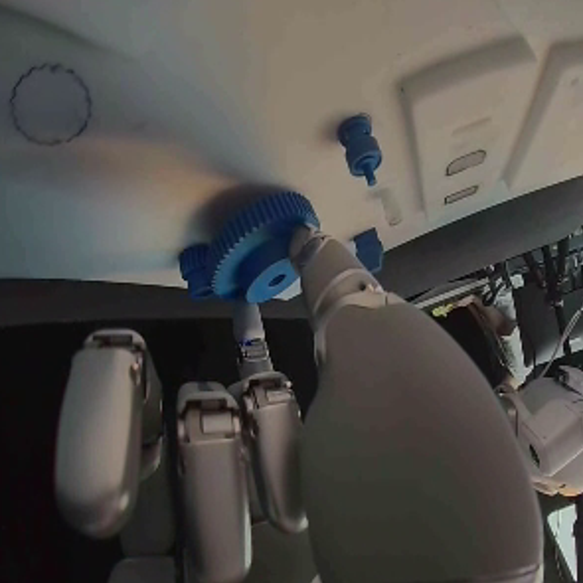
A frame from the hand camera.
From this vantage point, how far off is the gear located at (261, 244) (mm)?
126mm.

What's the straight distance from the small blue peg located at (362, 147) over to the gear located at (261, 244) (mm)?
57mm.

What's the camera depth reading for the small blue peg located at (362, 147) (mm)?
95mm.

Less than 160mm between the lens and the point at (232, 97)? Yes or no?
Yes.

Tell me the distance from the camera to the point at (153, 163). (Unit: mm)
86mm.

